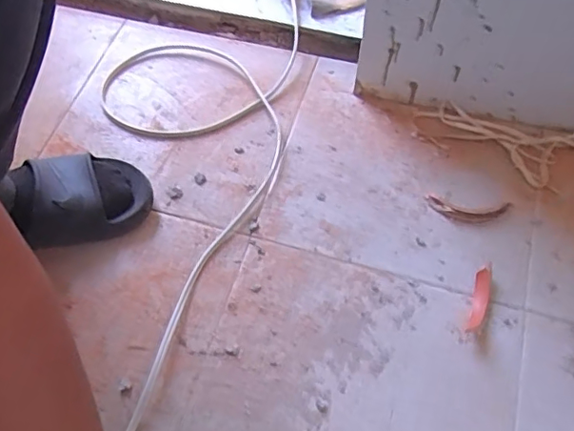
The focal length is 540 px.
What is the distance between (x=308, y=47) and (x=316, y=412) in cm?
50.1

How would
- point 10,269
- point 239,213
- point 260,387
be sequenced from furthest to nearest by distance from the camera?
point 239,213
point 260,387
point 10,269

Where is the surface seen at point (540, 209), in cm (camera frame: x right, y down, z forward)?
(28.9, -0.7, 63.4)

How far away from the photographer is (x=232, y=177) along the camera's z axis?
0.661 metres

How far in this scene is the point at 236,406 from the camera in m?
0.522

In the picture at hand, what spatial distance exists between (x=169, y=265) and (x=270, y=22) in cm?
40.3

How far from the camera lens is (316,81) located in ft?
2.456

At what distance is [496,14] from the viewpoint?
1.919ft

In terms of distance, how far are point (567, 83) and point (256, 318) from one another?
44.7 cm

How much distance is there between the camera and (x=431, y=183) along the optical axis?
2.147 ft

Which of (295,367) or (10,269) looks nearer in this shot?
(10,269)

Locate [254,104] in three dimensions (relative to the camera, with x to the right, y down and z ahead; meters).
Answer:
(-0.044, -0.148, 0.718)

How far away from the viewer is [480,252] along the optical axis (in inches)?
23.90

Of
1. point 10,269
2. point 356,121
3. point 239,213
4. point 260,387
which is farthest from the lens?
point 356,121

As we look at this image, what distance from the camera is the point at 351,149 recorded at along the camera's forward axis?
68.5 centimetres

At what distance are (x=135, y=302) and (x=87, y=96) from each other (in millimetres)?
327

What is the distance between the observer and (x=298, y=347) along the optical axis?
0.550 meters

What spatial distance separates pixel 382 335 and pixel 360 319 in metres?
0.027

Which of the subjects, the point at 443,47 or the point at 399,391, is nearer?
the point at 399,391

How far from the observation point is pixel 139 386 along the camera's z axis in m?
0.532

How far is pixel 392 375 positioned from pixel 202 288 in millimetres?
217

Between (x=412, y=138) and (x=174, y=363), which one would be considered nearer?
(x=174, y=363)

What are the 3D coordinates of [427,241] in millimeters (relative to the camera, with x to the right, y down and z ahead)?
(158, 29, 615)
